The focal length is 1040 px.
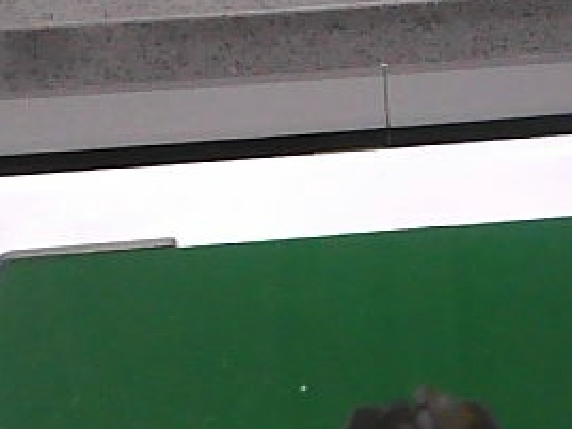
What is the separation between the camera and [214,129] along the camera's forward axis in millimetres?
633

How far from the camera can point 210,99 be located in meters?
0.618

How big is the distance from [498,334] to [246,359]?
9.6cm

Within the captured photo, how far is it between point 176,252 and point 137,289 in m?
0.025

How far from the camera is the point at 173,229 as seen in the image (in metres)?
0.586

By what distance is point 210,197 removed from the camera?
60.8cm

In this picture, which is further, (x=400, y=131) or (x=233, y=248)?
(x=400, y=131)

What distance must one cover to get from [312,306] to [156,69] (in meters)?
0.232

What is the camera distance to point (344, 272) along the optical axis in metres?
0.433

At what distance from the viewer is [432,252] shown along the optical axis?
1.430 feet

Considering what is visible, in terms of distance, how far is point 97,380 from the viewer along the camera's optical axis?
402mm

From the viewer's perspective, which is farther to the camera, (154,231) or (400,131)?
(400,131)

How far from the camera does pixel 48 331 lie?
16.81 inches

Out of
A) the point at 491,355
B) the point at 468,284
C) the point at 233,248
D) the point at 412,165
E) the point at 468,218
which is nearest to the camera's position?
the point at 491,355

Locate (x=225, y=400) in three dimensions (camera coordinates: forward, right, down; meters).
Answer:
(0.385, -0.022, 0.068)

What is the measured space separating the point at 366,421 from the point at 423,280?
0.316 meters

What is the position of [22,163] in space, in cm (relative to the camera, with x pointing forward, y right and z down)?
(65.2, -15.6, -3.0)

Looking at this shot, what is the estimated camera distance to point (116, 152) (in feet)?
2.122

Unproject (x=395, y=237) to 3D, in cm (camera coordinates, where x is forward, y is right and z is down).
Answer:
(44.7, 4.7, 1.0)

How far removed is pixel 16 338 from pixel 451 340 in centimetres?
17.1

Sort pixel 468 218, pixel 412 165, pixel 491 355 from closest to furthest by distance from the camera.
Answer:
pixel 491 355, pixel 468 218, pixel 412 165

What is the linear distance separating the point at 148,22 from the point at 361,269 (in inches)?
8.66

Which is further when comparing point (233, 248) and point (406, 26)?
point (406, 26)
